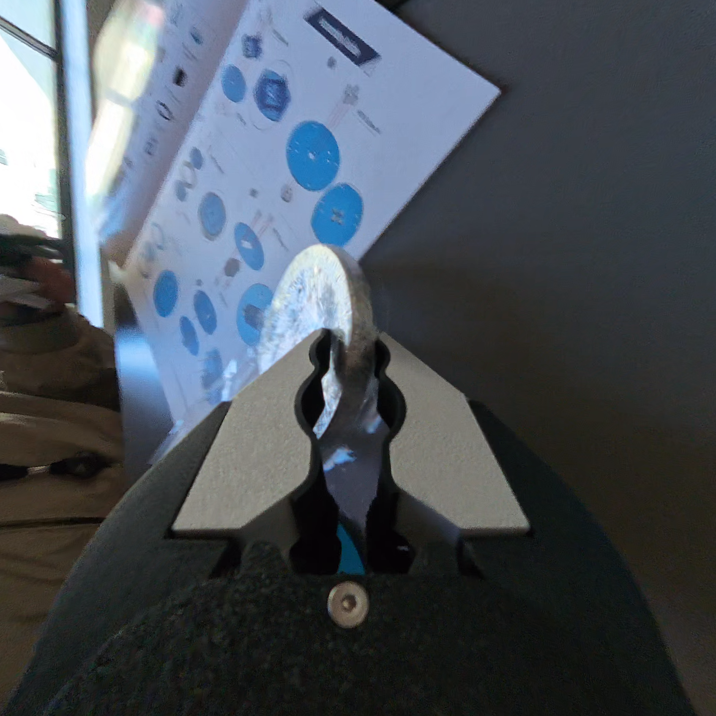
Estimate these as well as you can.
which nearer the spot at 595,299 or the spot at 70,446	The spot at 595,299.
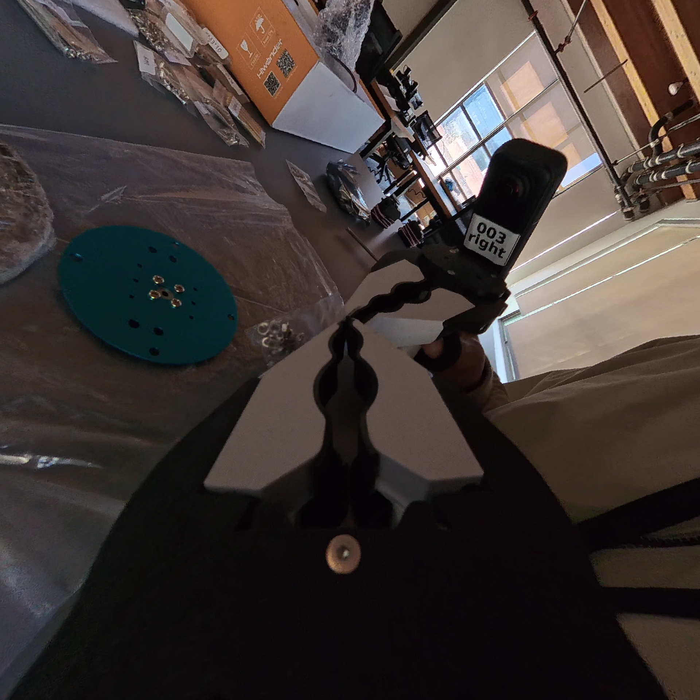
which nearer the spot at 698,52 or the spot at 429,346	The spot at 429,346.
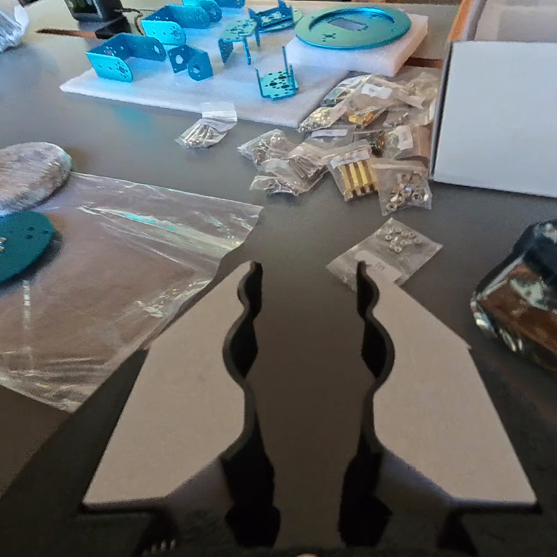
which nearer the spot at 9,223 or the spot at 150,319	The spot at 150,319.
